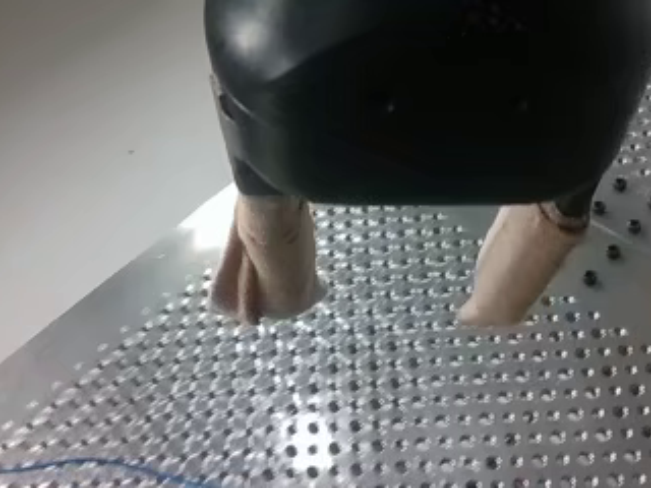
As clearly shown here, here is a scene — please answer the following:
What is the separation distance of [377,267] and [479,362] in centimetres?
10.8

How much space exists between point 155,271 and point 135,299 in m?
0.03

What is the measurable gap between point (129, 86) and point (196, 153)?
0.14 meters

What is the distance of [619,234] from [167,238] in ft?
1.17

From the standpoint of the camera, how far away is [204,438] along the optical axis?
1.357 feet

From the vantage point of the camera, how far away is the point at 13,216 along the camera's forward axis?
0.58 metres

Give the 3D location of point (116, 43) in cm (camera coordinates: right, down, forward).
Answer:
(-23.5, -22.7, 72.6)

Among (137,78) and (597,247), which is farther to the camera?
(137,78)

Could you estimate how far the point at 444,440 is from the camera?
389mm

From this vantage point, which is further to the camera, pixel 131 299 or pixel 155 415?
pixel 131 299

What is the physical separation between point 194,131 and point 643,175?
0.41 meters

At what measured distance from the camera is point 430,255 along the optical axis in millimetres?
472

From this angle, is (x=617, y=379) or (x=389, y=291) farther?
(x=389, y=291)

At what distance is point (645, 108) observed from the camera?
1.728 feet

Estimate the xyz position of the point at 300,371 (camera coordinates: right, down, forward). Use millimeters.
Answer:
(-18, 89, 432)

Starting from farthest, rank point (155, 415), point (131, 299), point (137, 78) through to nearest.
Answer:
1. point (137, 78)
2. point (131, 299)
3. point (155, 415)

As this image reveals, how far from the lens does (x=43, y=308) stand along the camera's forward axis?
516 mm

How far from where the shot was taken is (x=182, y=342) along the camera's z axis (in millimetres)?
461

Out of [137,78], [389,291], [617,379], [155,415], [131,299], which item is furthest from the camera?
[137,78]

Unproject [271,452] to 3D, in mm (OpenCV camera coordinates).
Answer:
(-35, 136, 401)

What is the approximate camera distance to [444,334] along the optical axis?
0.43 meters

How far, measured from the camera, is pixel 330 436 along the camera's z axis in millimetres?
402

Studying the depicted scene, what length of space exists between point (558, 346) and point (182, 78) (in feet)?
1.56
